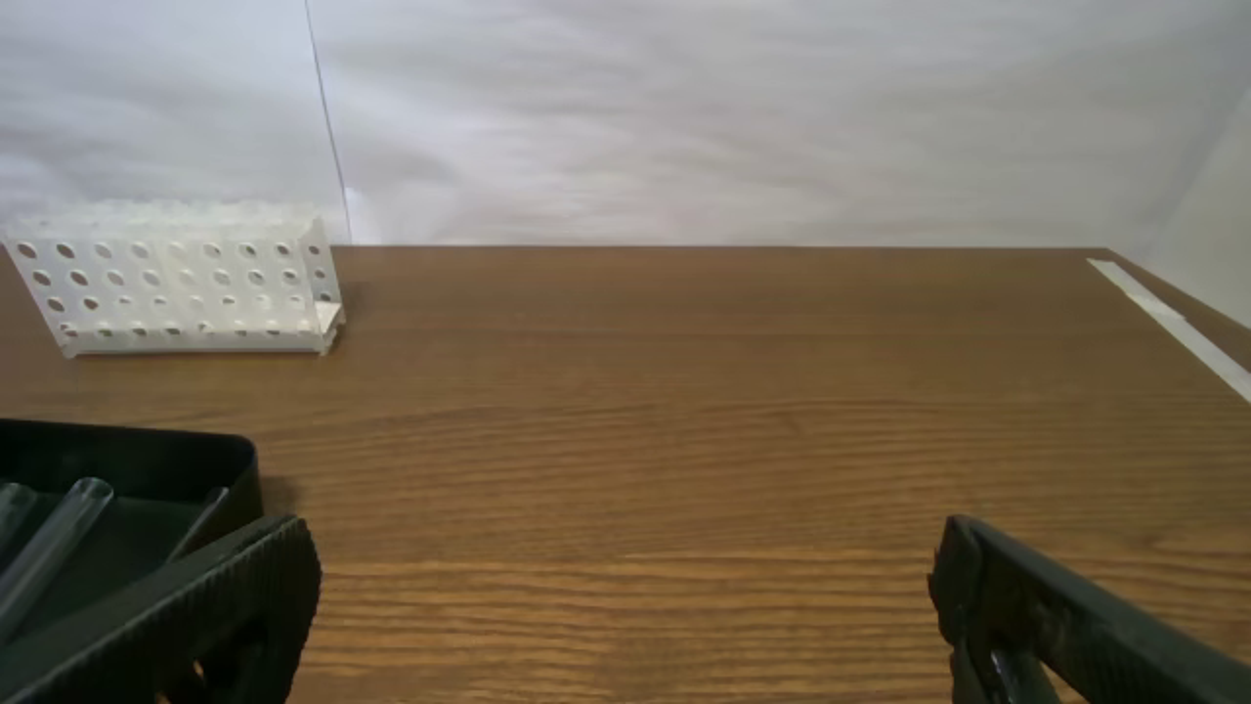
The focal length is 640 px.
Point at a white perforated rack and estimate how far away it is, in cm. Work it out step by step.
Location: (159, 276)
Endpoints: (25, 280), (335, 275)
Size in the image = sqrt((335 - 25)^2 + (280 - 275)^2) = 310 px
Physical size ≈ 19.7 cm
Distance = focal length * physical size / size in the image = 640 * 19.7 / 310 = 40.7 cm
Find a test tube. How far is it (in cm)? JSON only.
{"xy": [36, 564], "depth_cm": 29.0}
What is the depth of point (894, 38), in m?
0.538
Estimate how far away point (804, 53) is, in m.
0.541
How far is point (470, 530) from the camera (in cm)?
32.0
